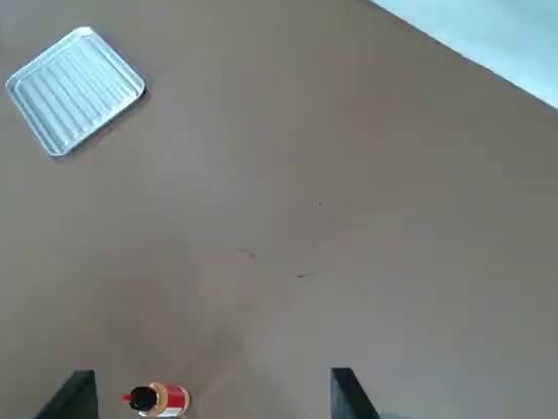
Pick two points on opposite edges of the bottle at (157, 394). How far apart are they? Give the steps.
Physical span ≈ 3.3 cm
Edges: (157, 382), (157, 417)
Span in the image = 417 - 382 = 35 px
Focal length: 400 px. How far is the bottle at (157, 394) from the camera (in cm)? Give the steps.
Distance = focal length * physical span / span in the image = 400 * 3.3 / 35 = 37.7 cm
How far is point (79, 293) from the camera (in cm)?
55.2
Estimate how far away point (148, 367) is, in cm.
48.9
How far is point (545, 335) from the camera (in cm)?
40.5
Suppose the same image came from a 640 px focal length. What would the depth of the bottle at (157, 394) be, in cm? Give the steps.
Distance = focal length * physical span / span in the image = 640 * 3.3 / 35 = 60.3 cm
